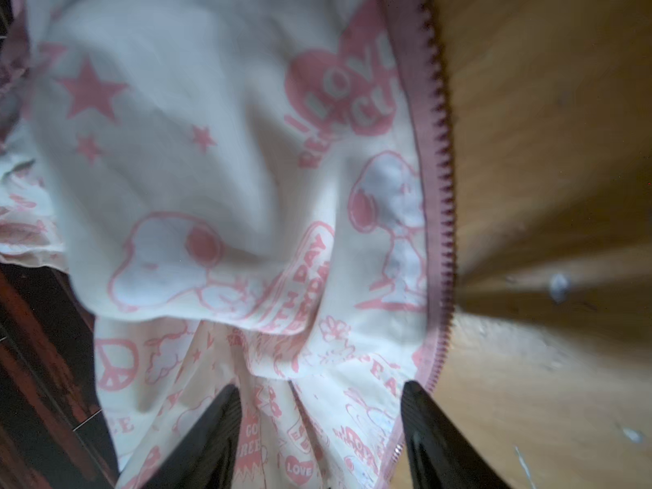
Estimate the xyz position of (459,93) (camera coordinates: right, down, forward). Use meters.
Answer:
(0.033, -0.036, 0.070)

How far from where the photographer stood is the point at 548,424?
9.6 centimetres

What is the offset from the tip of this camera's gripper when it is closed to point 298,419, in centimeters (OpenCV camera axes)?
(-1.7, 7.6, 11.7)

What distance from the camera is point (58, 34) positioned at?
67 millimetres

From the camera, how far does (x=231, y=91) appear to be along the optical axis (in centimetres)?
6.7

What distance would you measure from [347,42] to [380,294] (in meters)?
0.074

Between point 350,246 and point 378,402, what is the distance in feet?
0.343

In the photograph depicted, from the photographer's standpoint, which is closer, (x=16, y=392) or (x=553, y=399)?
(x=553, y=399)

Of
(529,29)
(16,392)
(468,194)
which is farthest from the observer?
(16,392)

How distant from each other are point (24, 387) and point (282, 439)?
2.258 ft

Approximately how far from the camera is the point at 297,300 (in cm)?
11.0

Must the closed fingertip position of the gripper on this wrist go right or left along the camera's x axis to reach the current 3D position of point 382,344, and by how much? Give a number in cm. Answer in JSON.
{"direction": "right", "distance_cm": 2.7}

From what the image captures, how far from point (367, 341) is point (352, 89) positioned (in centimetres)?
8.7

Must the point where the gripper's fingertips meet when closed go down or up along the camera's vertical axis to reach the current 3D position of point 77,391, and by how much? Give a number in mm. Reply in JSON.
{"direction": "down", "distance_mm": 255}

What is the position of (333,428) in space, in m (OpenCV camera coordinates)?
(0.006, 0.126, 0.200)

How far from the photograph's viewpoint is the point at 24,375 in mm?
549

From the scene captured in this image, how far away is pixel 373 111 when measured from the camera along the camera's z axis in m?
0.077

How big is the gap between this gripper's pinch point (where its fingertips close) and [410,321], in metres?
0.043

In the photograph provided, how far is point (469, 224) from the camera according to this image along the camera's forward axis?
3.27 inches

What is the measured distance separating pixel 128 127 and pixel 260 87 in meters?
0.036

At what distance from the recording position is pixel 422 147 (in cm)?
7.9

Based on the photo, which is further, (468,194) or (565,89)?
(468,194)

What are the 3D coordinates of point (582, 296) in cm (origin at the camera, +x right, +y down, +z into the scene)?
(6.6, 1.3, 7.2)

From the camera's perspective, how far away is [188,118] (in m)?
0.070

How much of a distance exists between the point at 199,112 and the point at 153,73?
1.3cm

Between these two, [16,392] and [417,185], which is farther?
[16,392]

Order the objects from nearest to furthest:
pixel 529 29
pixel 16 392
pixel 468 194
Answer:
pixel 529 29
pixel 468 194
pixel 16 392
